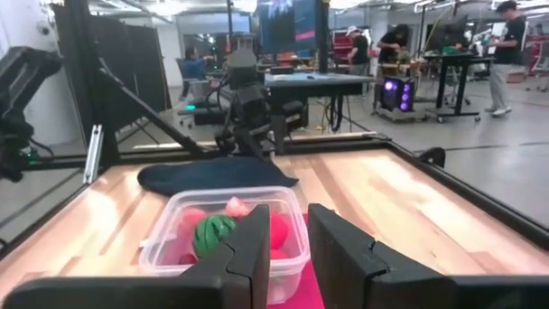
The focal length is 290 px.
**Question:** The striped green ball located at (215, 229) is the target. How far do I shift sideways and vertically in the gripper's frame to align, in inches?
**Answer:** 2.5 inches to the left, 5.4 inches down.

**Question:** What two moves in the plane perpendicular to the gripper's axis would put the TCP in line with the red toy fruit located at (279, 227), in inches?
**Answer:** 0.5 inches to the right, 5.7 inches down.

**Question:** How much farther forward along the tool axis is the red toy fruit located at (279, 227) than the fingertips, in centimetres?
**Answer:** Around 21.7 centimetres.

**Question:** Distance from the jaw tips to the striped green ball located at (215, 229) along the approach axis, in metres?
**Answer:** Around 0.199 metres.

